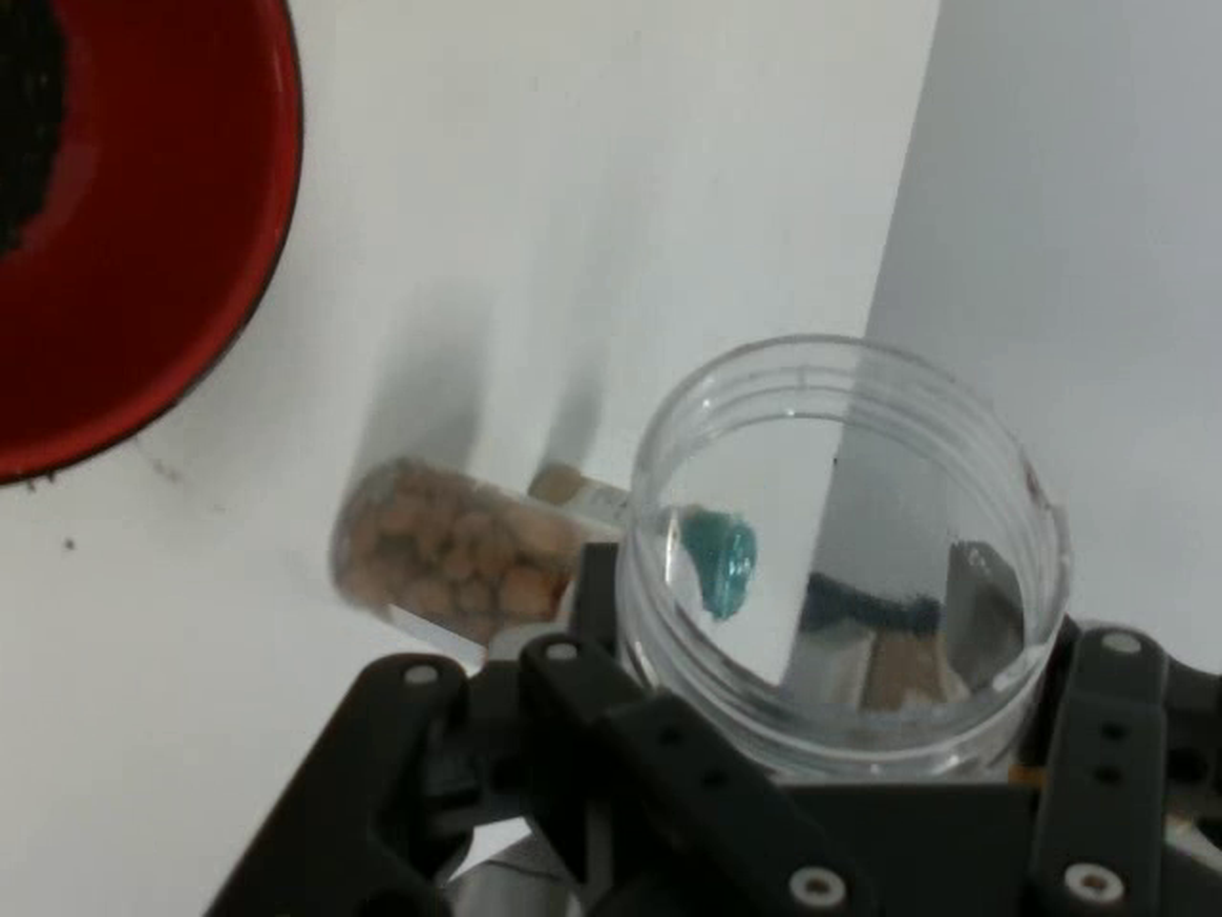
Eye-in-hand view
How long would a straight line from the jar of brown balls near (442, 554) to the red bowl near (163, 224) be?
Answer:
Roughly 15.3 cm in a straight line.
